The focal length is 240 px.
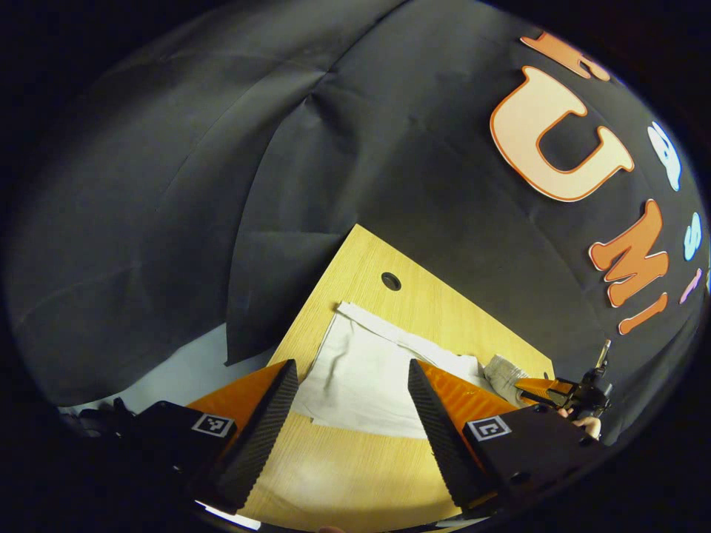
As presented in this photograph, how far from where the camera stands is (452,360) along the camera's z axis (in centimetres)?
41.3

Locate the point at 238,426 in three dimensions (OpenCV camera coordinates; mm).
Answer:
(-48, 74, 66)

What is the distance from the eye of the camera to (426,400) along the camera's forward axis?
0.343 feet

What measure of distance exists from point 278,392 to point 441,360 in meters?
0.38

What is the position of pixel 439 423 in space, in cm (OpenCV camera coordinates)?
(3.8, 8.0, 8.0)

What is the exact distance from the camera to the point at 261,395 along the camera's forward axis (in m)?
0.10

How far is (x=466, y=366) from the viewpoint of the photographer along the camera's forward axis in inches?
16.46

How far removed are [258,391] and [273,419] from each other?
0.02m

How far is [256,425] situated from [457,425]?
0.08 meters

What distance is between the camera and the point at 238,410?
0.08m

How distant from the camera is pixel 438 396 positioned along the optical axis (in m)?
0.10

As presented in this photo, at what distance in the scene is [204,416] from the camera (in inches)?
2.47

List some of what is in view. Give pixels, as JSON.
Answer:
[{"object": "trousers", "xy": [363, 363]}, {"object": "raised waist", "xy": [502, 367]}, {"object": "bench", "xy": [371, 474]}]

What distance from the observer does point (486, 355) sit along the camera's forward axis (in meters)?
0.49
